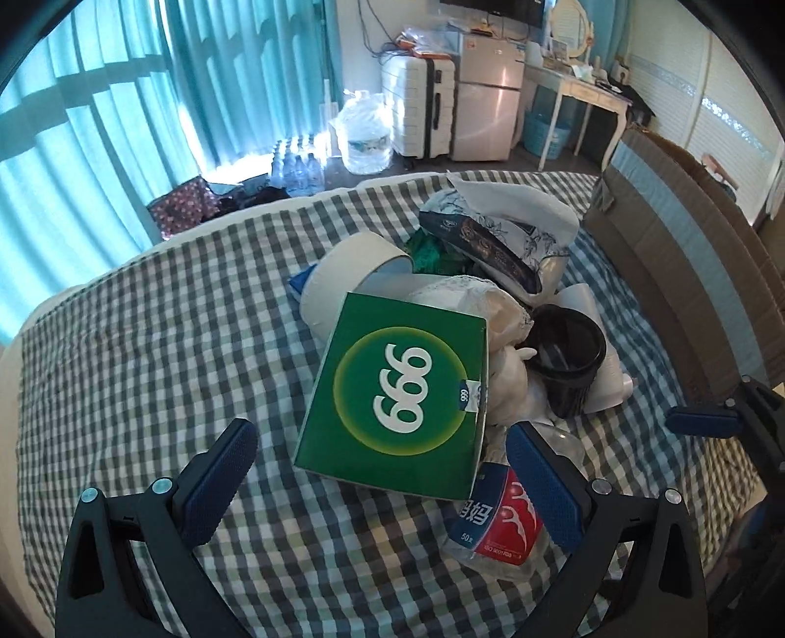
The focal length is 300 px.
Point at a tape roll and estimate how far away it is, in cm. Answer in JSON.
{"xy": [361, 255], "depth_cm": 16.8}
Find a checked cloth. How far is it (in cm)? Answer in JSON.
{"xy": [140, 368], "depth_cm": 20.5}
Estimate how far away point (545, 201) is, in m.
0.186
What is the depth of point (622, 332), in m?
0.212
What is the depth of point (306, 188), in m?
1.301
